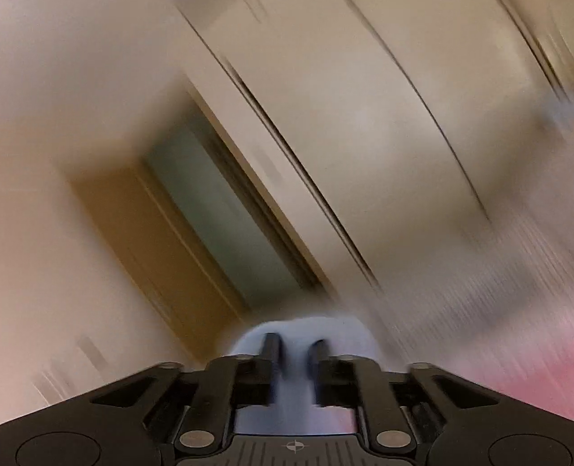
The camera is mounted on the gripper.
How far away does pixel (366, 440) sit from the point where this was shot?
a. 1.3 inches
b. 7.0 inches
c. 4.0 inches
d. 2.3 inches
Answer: d
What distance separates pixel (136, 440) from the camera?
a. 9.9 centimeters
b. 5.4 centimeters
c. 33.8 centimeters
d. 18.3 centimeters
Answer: b
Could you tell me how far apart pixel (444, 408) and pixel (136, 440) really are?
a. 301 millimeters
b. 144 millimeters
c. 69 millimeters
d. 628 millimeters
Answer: c
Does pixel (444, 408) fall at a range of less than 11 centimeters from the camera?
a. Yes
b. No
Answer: a
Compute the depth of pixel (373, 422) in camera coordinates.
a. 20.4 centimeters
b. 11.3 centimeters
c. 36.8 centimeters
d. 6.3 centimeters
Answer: d
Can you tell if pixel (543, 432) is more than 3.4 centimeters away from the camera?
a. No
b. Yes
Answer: b
